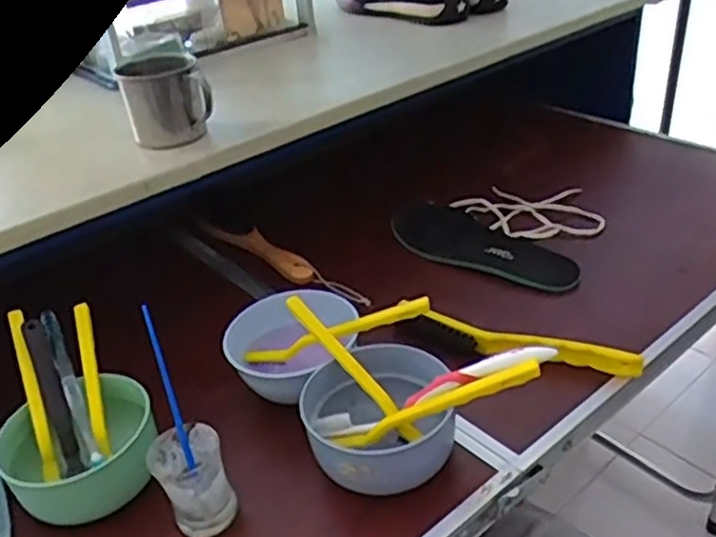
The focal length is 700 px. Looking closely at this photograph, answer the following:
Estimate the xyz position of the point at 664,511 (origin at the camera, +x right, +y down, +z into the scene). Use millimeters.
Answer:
(499, 397, 1142)

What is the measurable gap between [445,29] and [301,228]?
355 millimetres

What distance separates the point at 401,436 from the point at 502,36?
25.54 inches

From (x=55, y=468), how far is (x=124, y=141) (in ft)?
1.097

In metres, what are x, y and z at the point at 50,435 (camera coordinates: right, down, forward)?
(-0.229, 0.125, 0.523)

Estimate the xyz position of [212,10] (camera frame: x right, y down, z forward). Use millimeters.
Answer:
(-182, -323, 878)

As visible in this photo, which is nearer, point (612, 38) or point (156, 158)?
point (156, 158)

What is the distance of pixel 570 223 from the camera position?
772 millimetres

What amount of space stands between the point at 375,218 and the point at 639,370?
34.0 cm

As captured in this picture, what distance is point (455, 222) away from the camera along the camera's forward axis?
0.780 metres

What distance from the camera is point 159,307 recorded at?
0.846 meters

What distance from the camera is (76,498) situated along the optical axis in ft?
1.623

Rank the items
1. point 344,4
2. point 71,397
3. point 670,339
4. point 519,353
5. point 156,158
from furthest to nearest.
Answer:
point 344,4 → point 156,158 → point 670,339 → point 71,397 → point 519,353

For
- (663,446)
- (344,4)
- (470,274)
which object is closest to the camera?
(470,274)

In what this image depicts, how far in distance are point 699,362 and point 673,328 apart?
3.018 feet

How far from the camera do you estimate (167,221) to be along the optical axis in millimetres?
840

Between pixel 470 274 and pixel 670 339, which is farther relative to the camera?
pixel 470 274

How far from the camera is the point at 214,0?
869 mm

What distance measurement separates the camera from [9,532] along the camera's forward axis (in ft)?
1.642

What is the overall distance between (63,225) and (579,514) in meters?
1.024

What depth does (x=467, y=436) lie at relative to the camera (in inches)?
20.80

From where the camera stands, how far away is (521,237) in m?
0.752

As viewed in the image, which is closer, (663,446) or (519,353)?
(519,353)
